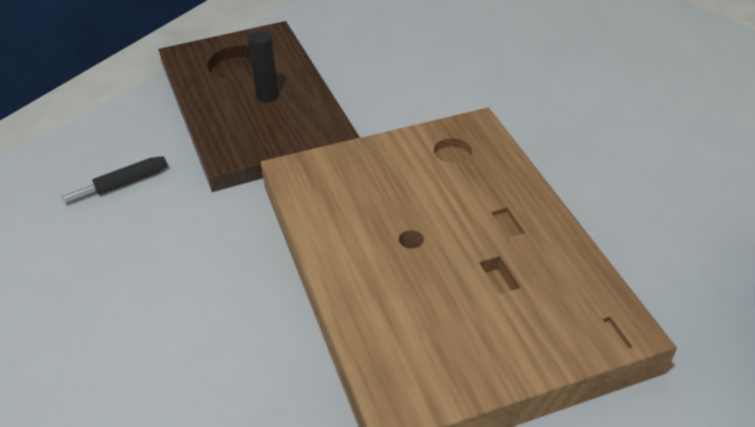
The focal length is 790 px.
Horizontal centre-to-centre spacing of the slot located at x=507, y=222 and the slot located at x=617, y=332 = 7.9 cm
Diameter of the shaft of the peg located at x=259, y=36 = 1.4 cm
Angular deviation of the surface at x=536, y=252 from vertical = 90 deg
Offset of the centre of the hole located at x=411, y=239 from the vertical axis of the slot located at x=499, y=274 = 4.6 cm
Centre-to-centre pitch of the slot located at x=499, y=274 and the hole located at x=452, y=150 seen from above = 9.1 cm
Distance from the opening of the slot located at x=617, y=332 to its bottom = 0.3 cm
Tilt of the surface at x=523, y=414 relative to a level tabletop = 90 deg
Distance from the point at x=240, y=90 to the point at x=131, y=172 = 9.0 cm
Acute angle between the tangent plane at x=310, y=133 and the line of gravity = 90 deg
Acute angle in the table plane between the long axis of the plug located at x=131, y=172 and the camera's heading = 59 deg
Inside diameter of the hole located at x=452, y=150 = 2.1 cm
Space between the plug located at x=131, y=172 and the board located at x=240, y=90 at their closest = 1.8 cm
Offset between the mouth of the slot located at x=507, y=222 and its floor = 0.3 cm
